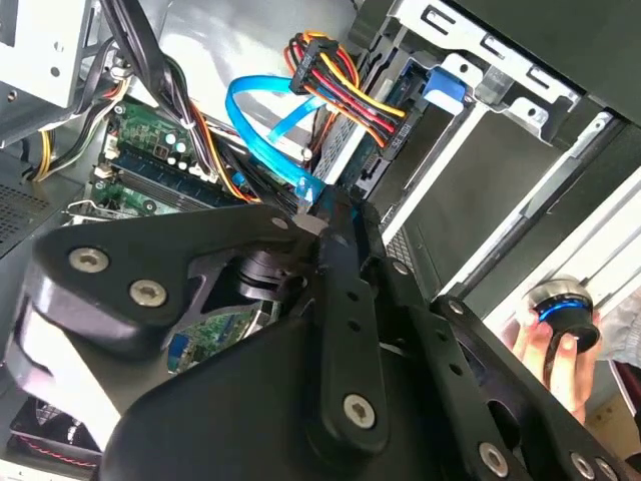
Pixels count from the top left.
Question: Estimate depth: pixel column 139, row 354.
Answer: approx. 6.7 cm

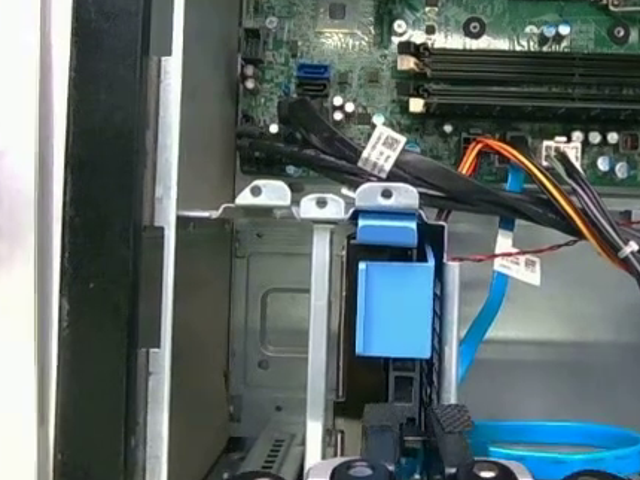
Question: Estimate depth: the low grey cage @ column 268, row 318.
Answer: approx. 32.4 cm

